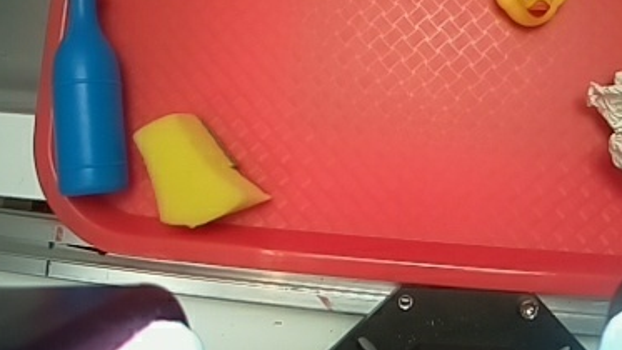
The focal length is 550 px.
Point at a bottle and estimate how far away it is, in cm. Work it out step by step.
Location: (85, 97)
Endpoints: (53, 87), (120, 83)
Size in the image = sqrt((120 - 53)**2 + (87 - 83)**2) = 67 px
Actual size ~ 3.2 cm
Distance from the camera = focal length * actual size / size in the image = 550 * 3.2 / 67 = 26.3 cm
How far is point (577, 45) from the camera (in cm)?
28.4
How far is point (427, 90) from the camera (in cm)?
28.4
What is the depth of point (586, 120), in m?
0.280
